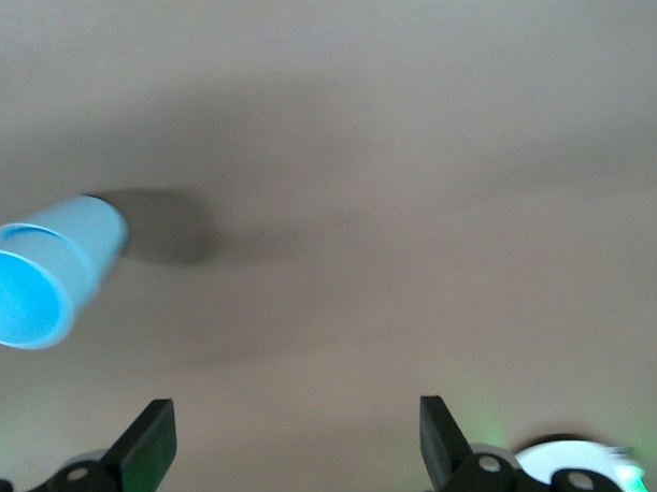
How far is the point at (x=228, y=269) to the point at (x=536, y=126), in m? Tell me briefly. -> 0.298 m or so.
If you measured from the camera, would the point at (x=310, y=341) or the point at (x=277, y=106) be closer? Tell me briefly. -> Pretty sure it's the point at (x=277, y=106).
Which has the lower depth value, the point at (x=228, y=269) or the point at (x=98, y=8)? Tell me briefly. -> It's the point at (x=98, y=8).
